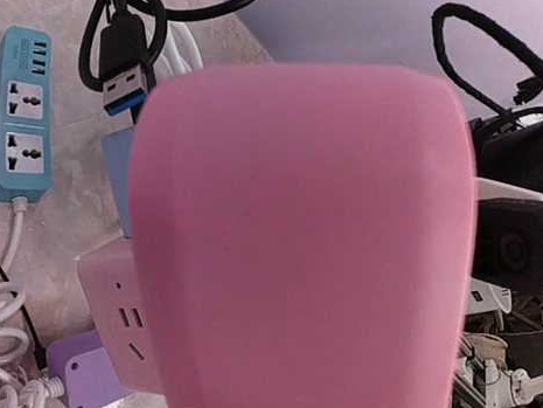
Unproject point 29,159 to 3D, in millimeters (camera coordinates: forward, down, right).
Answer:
(294, -35, -196)

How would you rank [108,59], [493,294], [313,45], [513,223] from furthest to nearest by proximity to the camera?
[493,294] → [313,45] → [513,223] → [108,59]

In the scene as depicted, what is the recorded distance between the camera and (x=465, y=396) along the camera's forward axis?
0.878 metres

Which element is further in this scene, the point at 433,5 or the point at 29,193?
the point at 433,5

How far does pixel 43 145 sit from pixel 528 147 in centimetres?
35.7

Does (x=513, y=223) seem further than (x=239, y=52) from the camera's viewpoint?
No

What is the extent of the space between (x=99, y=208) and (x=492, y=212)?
0.332 m

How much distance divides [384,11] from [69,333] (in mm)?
668

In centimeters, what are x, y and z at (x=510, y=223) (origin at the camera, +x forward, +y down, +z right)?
(13.9, 0.8, 9.1)

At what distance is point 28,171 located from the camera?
0.292 meters

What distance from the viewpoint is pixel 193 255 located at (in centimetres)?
4.2

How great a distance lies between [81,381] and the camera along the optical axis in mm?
249

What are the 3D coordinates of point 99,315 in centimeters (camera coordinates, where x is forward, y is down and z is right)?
(14.0, 4.1, -6.4)

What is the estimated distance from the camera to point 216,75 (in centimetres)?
4.4

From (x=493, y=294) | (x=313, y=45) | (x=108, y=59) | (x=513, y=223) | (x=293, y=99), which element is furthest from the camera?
(x=493, y=294)

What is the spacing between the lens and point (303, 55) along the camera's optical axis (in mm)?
754

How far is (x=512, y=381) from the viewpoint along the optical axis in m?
0.908

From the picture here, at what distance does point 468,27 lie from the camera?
2.021ft

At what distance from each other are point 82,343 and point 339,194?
28.7 cm

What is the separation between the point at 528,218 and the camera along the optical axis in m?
0.131

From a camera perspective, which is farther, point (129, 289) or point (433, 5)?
point (433, 5)

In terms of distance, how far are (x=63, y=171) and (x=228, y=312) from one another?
1.178ft
